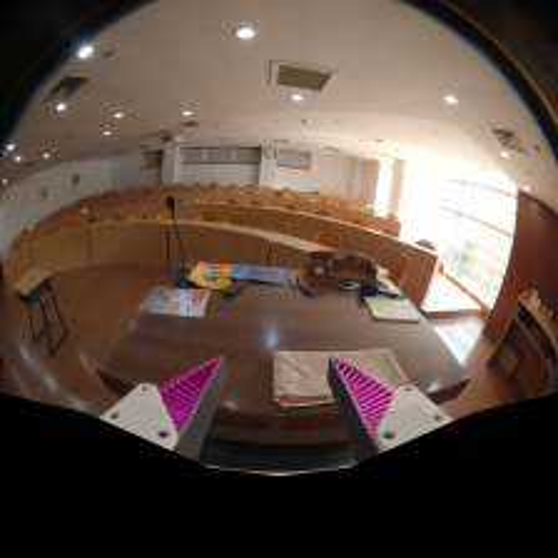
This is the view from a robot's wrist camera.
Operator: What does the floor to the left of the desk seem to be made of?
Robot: Wood or wood-look boards
Operator: Can you tell how far the white sheet near (394,310) is from the camera? Answer in cm.
Robot: 89.3 centimetres
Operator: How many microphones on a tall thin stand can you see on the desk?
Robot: There is one microphone on a thin stand.
Operator: Compare the depth of the surface at (138,195) and the long dark table near (250,330); which is closer to the camera?
Robot: the long dark table near (250,330)
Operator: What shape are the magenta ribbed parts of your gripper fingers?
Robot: Roughly triangular
Operator: Give me the range from the camera to the surface at (225,125). Answer in cm.
Robot: 319.1 centimetres
Operator: Work out how far the surface at (148,257) is from the camera's viewpoint. Answer in cm.
Robot: 299.2 centimetres
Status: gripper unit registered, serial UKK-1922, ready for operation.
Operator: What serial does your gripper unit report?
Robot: UKK-1922
